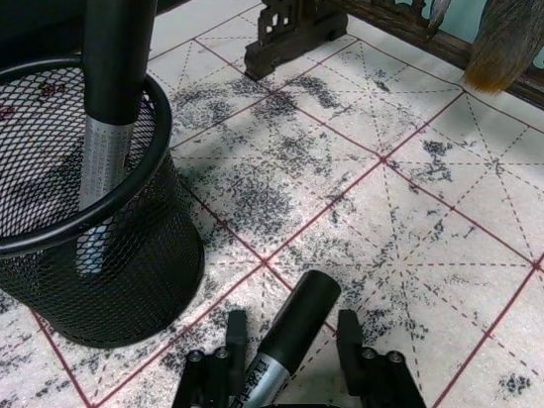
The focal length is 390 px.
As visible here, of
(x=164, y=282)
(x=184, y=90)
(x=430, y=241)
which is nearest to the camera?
(x=164, y=282)

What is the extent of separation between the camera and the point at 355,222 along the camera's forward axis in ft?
0.698

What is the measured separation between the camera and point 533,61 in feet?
0.618

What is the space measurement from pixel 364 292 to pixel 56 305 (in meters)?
0.132

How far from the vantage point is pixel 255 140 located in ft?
0.818

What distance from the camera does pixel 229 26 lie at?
328 mm

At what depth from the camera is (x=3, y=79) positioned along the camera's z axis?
149 mm

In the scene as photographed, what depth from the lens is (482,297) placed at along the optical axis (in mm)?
187

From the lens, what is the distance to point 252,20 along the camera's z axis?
333mm

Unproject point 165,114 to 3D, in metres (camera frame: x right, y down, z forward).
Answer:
(-0.035, -0.030, 0.129)

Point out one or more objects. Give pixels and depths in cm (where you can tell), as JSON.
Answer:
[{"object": "marker", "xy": [294, 324], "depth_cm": 16.7}, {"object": "black mesh pen holder", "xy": [107, 282]}]

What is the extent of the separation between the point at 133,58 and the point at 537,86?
18.6cm

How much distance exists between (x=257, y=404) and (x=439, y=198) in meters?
0.147

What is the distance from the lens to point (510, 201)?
219 mm

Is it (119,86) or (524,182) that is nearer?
(119,86)

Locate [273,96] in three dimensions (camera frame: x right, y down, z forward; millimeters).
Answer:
(1, -76, 274)

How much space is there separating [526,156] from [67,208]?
276 mm

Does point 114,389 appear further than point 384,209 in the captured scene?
No
